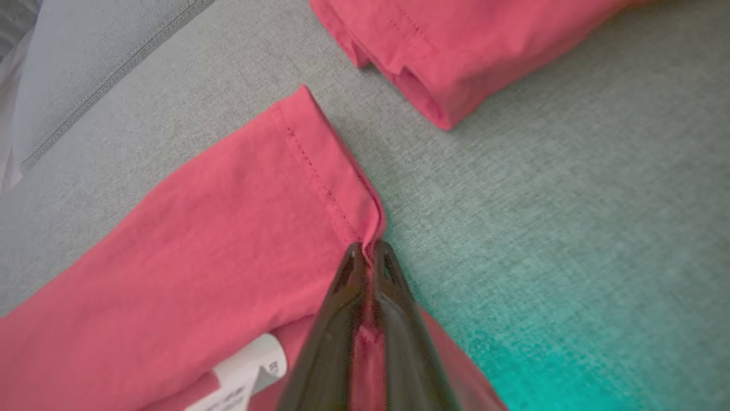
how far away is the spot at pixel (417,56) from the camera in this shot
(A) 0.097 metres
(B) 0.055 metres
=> A
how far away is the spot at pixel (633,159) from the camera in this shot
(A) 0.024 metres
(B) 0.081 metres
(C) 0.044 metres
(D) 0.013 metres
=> B
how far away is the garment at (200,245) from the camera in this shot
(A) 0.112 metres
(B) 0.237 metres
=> A
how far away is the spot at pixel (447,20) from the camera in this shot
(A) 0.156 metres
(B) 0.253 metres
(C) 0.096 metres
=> C
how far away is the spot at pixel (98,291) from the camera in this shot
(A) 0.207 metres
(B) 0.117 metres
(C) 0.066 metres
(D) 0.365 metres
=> B
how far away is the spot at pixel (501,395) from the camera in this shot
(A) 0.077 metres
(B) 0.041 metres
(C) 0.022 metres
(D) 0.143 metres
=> A
